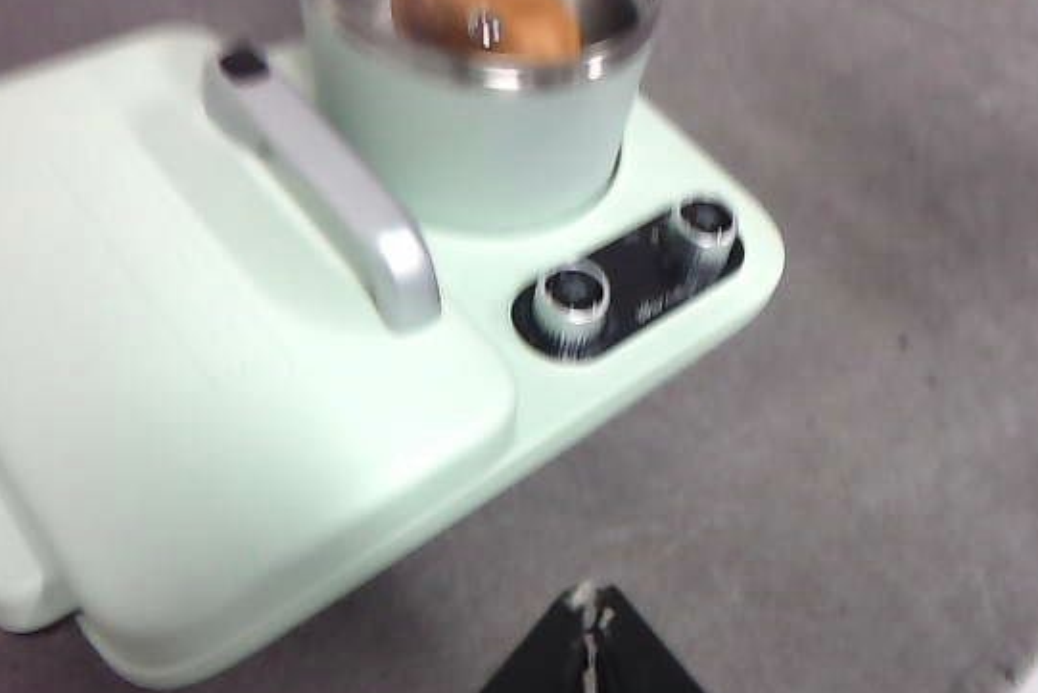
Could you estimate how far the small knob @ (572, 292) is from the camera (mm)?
~381 millimeters.
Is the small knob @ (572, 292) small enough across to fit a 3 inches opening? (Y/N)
Y.
